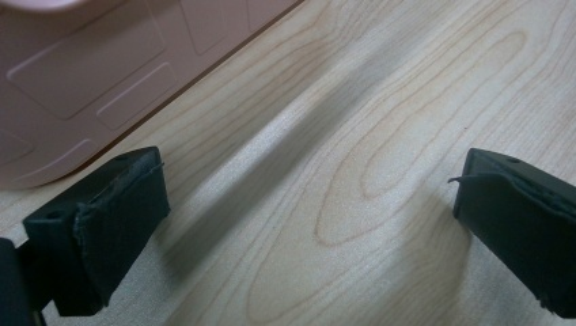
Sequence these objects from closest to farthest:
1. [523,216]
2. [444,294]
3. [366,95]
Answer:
[523,216] < [444,294] < [366,95]

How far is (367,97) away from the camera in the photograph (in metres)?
0.113

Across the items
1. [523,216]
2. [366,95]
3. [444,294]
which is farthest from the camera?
[366,95]

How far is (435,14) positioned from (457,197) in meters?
0.089

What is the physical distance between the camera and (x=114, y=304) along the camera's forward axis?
8.4 centimetres

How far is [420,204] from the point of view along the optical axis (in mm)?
97

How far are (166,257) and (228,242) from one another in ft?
0.063

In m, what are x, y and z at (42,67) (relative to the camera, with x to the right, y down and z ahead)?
(-0.056, -0.022, 0.067)

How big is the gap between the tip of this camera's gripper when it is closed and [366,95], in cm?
3.4

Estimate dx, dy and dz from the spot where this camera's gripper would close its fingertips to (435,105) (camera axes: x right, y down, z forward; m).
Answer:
(0.046, -0.024, 0.000)

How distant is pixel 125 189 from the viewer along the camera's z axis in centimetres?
6.7

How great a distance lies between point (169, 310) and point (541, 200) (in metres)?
0.096

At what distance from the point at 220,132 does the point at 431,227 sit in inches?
3.07

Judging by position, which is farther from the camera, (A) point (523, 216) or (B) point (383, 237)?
(B) point (383, 237)

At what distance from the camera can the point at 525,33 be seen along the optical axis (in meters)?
0.127

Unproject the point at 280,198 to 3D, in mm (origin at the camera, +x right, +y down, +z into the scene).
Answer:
(-3, 12, 97)

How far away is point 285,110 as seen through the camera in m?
0.110

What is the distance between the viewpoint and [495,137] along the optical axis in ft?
0.350

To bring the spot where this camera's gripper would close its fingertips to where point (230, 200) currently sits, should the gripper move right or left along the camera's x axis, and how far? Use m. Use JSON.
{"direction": "left", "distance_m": 0.029}

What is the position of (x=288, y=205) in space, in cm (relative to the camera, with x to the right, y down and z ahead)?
(0.0, 1.4, 9.6)

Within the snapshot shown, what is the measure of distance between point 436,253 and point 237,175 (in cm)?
6.8

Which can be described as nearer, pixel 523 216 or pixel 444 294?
pixel 523 216

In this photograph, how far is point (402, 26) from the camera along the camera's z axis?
0.128 metres

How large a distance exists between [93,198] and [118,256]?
0.56 inches

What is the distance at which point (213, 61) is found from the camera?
0.370ft

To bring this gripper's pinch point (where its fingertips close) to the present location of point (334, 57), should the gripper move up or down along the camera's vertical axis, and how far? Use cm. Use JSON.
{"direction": "up", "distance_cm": 4.5}

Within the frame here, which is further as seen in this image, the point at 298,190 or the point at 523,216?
the point at 298,190
